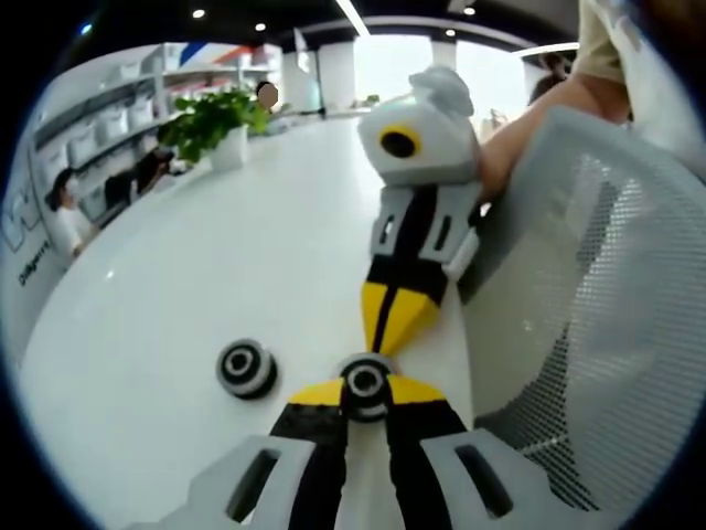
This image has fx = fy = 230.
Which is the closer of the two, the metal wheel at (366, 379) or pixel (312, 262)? the metal wheel at (366, 379)
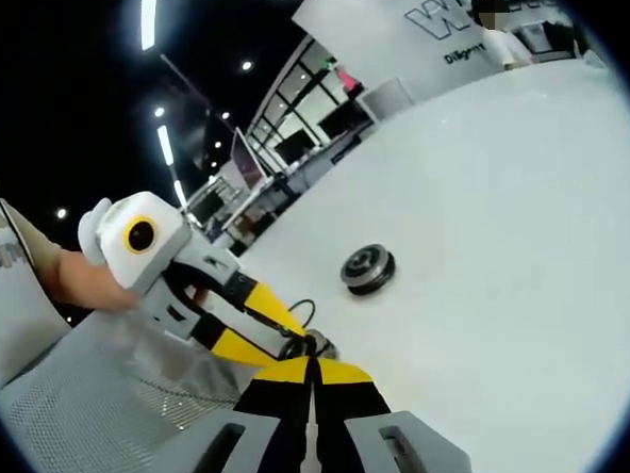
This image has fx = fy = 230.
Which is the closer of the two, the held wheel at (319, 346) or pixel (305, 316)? the held wheel at (319, 346)
